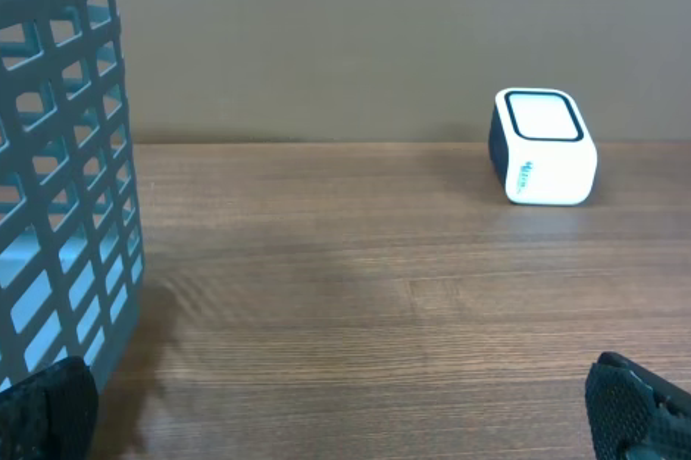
Give the depth of the white barcode scanner at (543, 153) relative to the camera.
[1] 0.470 m [2] 0.825 m
[1] 0.470 m
L/R offset to the white barcode scanner at (543, 153) from the tips?
[1] 0.195 m left [2] 0.195 m right
[2] 0.195 m right
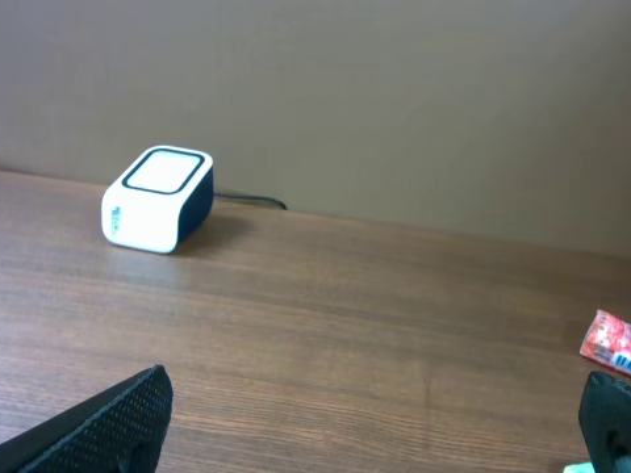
Give the depth of the white barcode scanner at (159, 197) relative to the camera.
[1] 0.182 m [2] 0.290 m [3] 0.462 m [4] 0.737 m
[3] 0.462 m
L/R offset to the red-and-white packet at (630, 348) from the tips?
[1] 0.238 m right [2] 0.238 m left
[1] 0.238 m right
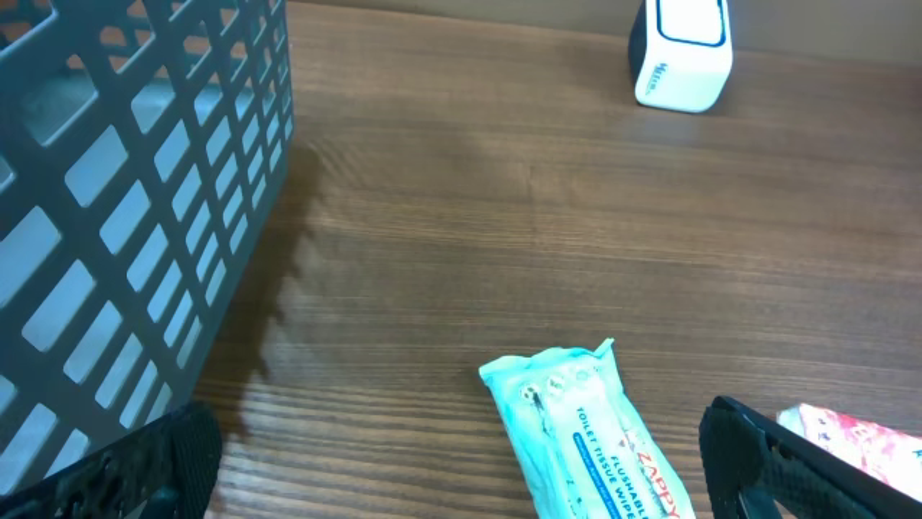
Give the depth of the red-and-white packet at (879, 449) relative to the camera.
[1] 0.459 m [2] 0.253 m
[2] 0.253 m
L/R offset to the red-and-white packet at (879, 449) from the tips?
[1] 0.228 m left [2] 0.228 m right
[2] 0.228 m right
